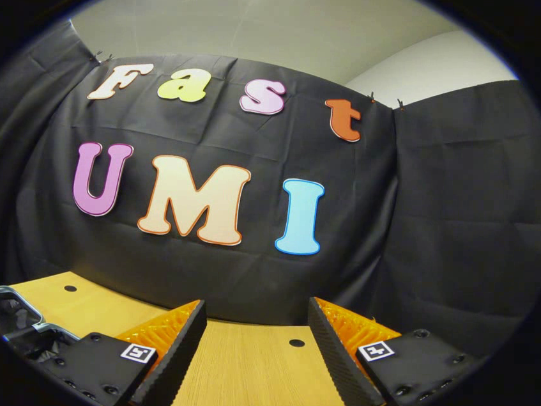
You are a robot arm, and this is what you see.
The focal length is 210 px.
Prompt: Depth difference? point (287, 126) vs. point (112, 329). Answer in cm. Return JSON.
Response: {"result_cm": 45.6}

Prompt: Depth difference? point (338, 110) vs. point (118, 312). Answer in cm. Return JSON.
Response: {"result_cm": 44.6}

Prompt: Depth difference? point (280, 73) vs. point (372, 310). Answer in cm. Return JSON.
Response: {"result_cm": 13.0}

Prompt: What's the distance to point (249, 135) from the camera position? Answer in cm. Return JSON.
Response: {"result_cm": 74.0}

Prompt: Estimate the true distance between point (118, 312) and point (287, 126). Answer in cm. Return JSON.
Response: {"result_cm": 99.5}

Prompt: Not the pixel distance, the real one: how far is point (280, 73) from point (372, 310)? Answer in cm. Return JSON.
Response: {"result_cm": 135.4}

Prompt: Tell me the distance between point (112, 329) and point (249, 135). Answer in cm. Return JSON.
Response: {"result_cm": 87.8}

